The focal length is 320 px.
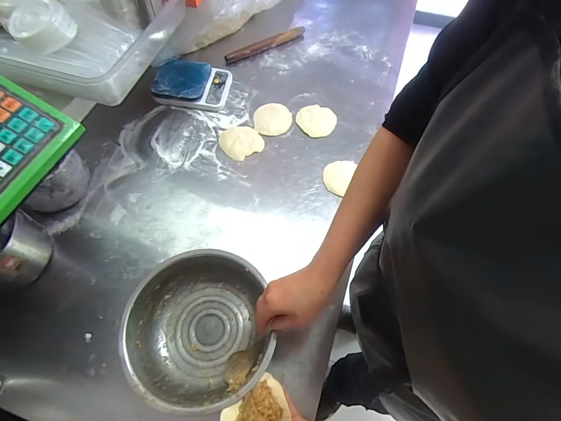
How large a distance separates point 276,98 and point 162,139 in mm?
301

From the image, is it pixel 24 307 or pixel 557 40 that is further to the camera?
pixel 24 307

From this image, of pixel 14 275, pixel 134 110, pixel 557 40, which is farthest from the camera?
pixel 134 110

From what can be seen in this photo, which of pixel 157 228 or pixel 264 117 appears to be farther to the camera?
pixel 264 117

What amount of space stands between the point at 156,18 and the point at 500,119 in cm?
51.1

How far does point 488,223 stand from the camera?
20.0 cm

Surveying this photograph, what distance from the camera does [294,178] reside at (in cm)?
70.9

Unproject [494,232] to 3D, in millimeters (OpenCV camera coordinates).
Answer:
(133, 14, 196)

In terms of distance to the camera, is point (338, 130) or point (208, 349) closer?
point (208, 349)

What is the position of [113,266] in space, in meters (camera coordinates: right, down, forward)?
(-0.322, 0.108, 0.609)

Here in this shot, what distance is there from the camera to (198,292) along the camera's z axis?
0.585 m

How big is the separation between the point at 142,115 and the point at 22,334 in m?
0.514

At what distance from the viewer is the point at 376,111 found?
31.62 inches

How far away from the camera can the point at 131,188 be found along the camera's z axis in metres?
0.684

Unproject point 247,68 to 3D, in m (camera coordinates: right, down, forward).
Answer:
(-0.091, -0.388, 0.866)

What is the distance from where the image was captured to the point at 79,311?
57.1 centimetres

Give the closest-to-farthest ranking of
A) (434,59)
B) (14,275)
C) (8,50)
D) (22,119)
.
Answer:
(434,59)
(22,119)
(8,50)
(14,275)

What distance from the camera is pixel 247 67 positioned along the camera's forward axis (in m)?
0.869

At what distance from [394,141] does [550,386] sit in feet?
0.923

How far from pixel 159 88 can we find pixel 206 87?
11.1 centimetres

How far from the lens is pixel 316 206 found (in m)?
0.673

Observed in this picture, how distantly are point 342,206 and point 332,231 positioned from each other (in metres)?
0.037

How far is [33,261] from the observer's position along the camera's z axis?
1.918 ft
